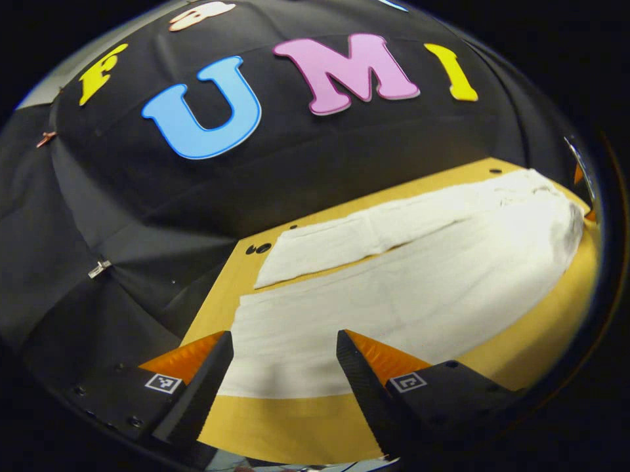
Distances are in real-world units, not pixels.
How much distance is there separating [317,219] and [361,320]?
1.466 ft

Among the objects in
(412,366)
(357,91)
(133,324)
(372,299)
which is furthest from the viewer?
(133,324)

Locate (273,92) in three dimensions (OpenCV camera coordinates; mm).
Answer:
(-88, -414, 407)

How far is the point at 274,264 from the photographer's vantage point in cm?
51.1

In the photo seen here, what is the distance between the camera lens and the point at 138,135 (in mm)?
391

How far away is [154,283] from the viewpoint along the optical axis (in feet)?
1.988

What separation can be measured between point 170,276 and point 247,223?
388 mm

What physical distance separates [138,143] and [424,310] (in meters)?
0.827

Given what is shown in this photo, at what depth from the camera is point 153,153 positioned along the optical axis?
442mm

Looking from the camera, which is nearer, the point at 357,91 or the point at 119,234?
the point at 357,91

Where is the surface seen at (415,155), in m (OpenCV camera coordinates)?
(0.327, -0.287, 0.566)

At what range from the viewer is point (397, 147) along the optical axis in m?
0.546

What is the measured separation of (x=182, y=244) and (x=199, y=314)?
0.384 meters

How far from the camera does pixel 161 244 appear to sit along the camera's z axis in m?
0.619

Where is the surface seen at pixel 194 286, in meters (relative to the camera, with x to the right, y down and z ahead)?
(-0.467, 0.226, 0.704)

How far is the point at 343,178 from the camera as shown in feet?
2.014

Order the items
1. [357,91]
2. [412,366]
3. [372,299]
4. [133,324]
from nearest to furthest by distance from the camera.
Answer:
[412,366] < [372,299] < [357,91] < [133,324]

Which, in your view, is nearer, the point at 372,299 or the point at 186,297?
the point at 372,299

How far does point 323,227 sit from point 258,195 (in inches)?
9.11

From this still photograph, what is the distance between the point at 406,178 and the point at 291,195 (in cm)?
38.8

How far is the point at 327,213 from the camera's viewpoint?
26.99 inches

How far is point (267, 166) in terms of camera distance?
0.548m

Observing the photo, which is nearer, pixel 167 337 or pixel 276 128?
pixel 276 128
